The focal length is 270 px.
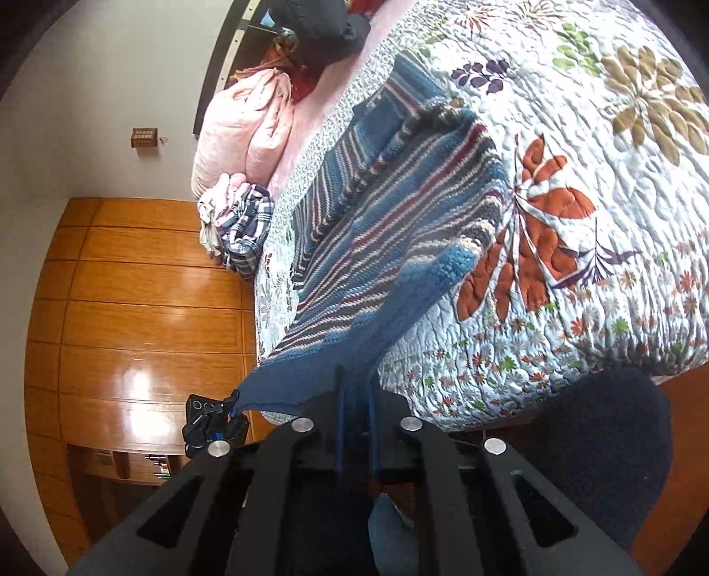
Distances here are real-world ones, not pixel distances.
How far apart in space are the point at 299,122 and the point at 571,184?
0.976 metres

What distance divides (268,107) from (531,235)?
109.2 centimetres

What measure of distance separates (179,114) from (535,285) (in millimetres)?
2335

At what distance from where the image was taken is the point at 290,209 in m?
0.753

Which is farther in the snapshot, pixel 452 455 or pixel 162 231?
pixel 162 231

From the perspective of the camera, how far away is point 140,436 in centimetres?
130.1

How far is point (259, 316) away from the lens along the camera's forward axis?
1033 mm

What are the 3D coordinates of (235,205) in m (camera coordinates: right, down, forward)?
(-0.474, -0.386, 0.971)

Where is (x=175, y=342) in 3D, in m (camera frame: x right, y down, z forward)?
(-1.363, 0.309, 1.743)

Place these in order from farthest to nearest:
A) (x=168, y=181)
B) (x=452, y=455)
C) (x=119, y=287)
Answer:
(x=168, y=181)
(x=119, y=287)
(x=452, y=455)

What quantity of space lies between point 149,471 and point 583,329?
229.5 cm

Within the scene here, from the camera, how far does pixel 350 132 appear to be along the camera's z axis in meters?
0.421

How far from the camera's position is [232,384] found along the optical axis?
6.157ft

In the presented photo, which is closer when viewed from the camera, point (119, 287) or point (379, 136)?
point (379, 136)

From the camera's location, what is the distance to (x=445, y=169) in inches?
9.89

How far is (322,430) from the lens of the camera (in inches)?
2.98

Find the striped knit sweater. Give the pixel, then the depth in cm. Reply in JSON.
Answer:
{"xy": [390, 231], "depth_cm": 33.5}

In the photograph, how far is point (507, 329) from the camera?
0.623 feet
